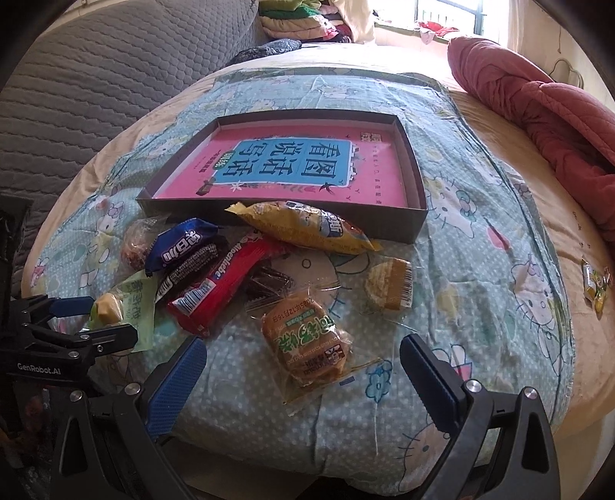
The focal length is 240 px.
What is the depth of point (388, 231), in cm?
19.0
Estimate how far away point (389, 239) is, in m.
0.197
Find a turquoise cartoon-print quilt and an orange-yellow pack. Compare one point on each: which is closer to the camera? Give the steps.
Turquoise cartoon-print quilt: pixel (490, 308), depth: about 14.7 cm
Orange-yellow pack: pixel (300, 224), depth: about 16.7 cm
Comparison: 14.7 < 16.7
Closer to the camera: turquoise cartoon-print quilt
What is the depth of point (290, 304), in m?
0.146
